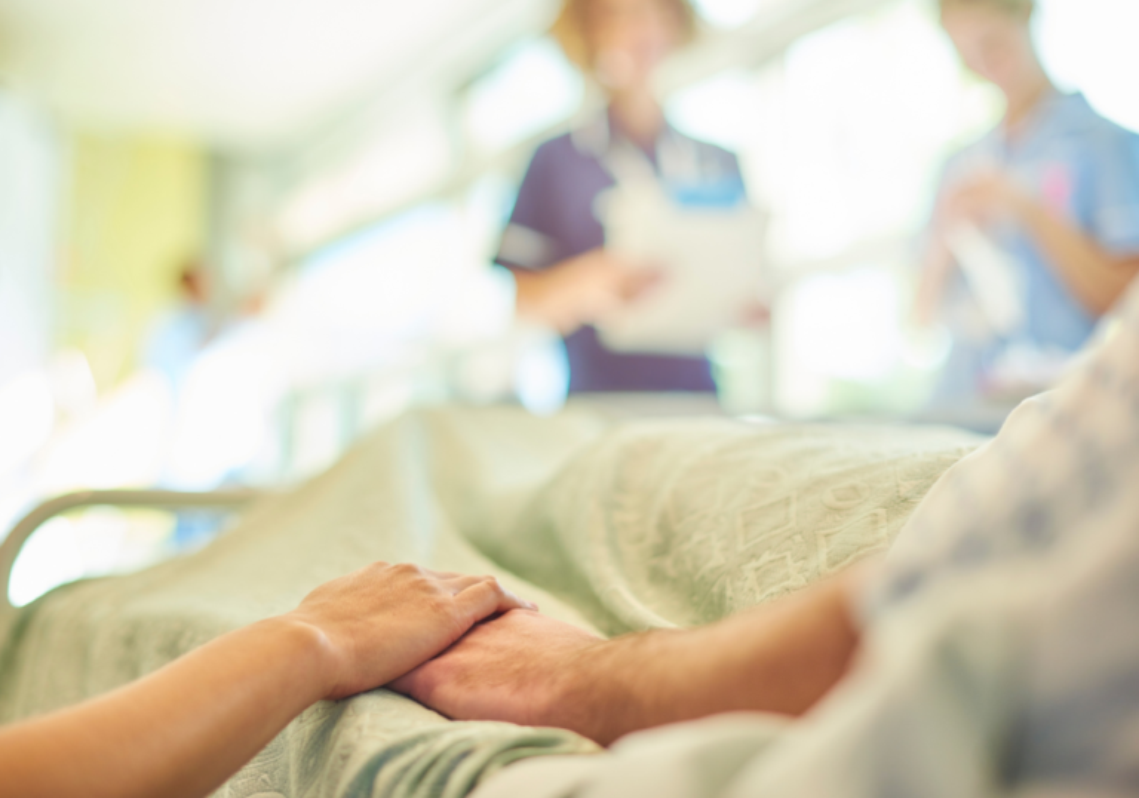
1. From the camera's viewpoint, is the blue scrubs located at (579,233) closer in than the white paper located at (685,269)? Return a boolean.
false
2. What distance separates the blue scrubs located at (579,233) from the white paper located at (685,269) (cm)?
about 42.3 centimeters
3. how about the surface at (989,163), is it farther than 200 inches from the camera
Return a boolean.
false
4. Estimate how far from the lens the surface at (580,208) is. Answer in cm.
about 245.3 centimeters
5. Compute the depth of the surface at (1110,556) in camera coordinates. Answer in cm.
about 96.5 centimeters
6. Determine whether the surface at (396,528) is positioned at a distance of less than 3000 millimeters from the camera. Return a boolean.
true
